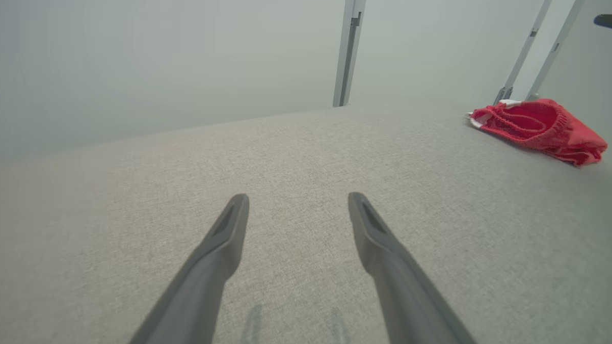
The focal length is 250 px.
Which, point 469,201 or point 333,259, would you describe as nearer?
point 333,259

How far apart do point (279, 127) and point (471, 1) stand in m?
0.91

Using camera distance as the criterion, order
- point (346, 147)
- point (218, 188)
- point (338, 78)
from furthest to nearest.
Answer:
point (338, 78), point (346, 147), point (218, 188)

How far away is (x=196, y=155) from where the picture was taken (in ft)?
0.94

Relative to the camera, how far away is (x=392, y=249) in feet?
0.24

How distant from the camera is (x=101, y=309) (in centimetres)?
14.1

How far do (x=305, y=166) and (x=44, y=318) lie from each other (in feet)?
0.73

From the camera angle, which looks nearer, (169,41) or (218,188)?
(218,188)

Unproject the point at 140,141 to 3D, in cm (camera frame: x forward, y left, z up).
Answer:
(31.5, 21.1, 3.8)

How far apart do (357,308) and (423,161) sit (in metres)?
0.20

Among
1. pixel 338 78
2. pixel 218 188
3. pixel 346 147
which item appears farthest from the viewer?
pixel 338 78

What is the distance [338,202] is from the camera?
0.23 meters

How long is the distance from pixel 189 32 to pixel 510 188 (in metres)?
0.62

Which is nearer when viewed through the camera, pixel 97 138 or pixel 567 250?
pixel 567 250

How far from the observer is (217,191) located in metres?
0.23

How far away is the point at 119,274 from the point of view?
0.520 ft

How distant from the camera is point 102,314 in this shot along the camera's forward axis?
13.9 cm

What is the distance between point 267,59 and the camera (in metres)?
0.64

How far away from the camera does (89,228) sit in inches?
7.38

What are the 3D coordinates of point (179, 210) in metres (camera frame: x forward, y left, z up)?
(0.208, 0.105, -0.032)

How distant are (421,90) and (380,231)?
100.8 centimetres

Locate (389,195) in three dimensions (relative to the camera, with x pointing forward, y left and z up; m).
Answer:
(0.240, -0.078, -0.023)

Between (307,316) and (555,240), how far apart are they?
23.2cm
